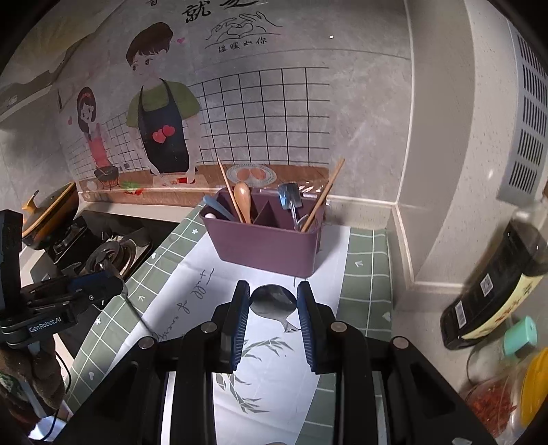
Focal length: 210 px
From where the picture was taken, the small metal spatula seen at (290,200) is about 319 mm away.
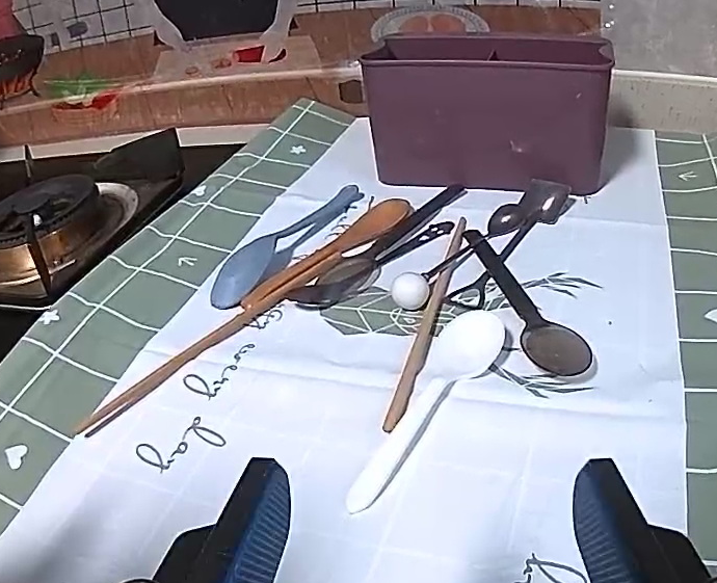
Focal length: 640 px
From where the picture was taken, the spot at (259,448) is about 297 mm away.
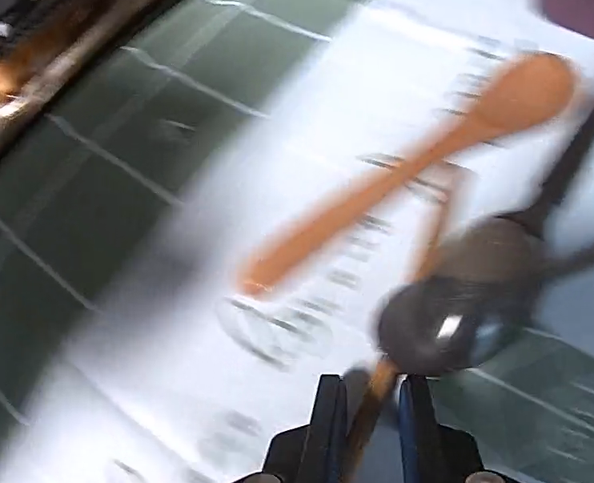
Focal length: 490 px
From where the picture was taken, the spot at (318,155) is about 172 mm away.
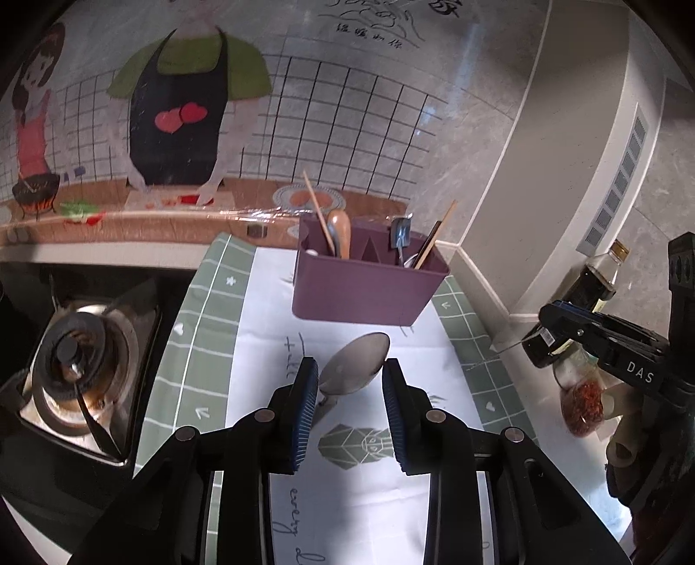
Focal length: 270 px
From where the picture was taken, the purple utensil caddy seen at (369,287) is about 315 mm away.
